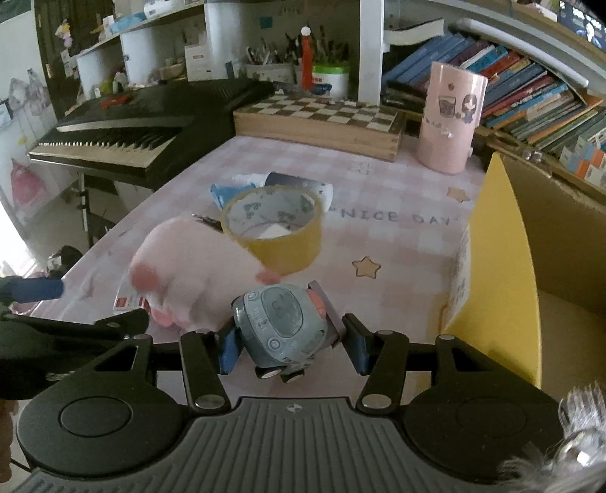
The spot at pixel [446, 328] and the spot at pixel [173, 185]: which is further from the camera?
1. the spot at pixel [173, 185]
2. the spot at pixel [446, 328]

1

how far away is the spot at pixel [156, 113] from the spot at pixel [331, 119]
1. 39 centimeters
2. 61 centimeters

1

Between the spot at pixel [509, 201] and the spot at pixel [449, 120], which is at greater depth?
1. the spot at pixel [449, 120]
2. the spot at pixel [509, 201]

1

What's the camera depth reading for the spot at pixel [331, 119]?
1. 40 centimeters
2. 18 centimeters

1

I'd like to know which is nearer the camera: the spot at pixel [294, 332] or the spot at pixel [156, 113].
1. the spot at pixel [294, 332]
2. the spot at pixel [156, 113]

1

